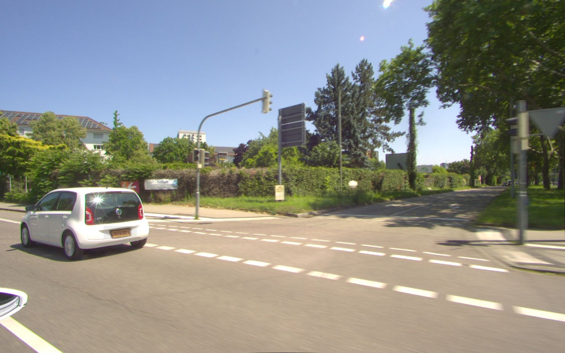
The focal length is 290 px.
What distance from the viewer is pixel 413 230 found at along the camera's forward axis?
9.80 m

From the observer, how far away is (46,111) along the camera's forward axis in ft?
178

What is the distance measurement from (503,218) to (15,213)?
2430cm

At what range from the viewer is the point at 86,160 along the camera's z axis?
20.0 metres

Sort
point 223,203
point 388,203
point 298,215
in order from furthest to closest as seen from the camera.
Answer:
point 388,203
point 223,203
point 298,215

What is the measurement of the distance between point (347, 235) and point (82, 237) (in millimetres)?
6715

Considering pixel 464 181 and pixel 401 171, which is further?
pixel 464 181

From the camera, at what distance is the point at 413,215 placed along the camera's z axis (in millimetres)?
14036

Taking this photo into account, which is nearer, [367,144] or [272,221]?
[272,221]

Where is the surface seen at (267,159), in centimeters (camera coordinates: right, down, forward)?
(-151, -205, 2805)

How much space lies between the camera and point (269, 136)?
44675mm

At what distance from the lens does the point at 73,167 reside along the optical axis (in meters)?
20.9

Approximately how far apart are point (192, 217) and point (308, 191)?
11505mm

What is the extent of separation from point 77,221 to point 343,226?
327 inches

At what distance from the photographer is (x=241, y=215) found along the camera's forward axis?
1472 centimetres

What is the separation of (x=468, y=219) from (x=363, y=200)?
8.51 metres

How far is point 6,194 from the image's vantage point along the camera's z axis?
85.6 feet

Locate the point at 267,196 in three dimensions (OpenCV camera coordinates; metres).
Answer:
(-1.15, 1.07, 21.23)

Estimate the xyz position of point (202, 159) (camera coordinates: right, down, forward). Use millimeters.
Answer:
(-3808, -1034, 13666)

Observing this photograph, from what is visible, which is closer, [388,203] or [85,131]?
[388,203]

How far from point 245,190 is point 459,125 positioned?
34714 millimetres

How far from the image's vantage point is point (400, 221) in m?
11.8

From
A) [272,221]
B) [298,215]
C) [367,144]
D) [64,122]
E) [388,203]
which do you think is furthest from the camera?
[64,122]
